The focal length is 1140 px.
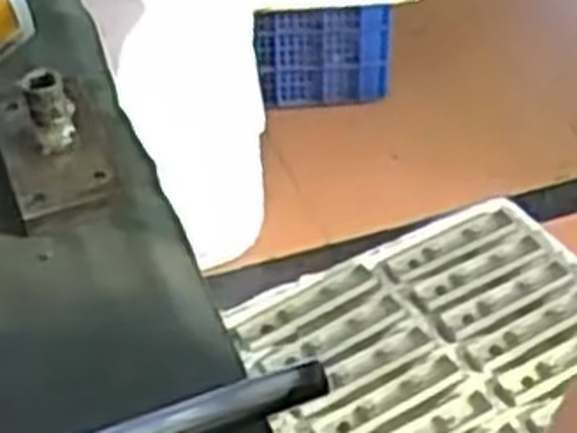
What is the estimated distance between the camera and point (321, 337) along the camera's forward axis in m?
1.11

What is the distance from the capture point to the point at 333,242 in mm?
1765

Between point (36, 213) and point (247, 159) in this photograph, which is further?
point (247, 159)

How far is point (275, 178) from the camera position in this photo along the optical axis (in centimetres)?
172.5

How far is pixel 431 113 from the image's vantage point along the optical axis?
1934 millimetres

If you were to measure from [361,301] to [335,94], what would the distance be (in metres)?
0.90

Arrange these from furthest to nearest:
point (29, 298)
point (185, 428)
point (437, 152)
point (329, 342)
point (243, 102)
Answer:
1. point (437, 152)
2. point (243, 102)
3. point (329, 342)
4. point (29, 298)
5. point (185, 428)

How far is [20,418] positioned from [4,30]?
0.33 m

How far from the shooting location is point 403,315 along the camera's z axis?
1129 millimetres

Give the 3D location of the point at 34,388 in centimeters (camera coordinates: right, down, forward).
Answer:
(-11.9, 8.0, 55.0)

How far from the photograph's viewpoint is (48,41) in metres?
0.81

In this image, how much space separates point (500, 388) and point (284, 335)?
212mm

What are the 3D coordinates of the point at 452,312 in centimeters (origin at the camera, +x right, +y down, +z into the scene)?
(16.4, 9.5, 113.4)

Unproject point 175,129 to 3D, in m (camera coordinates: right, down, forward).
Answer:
(-0.156, -0.121, 1.581)

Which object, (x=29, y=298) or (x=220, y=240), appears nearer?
(x=29, y=298)

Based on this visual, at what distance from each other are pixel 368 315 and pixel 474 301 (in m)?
0.11

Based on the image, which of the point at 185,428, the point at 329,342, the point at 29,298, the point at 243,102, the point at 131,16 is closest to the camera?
the point at 185,428

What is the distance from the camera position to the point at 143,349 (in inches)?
22.54

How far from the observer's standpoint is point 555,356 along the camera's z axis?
1.09 metres

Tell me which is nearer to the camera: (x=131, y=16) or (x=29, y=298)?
(x=29, y=298)

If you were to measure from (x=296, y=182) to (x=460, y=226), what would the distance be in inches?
22.06

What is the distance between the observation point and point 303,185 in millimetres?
1747

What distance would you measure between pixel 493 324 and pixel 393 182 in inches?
28.31
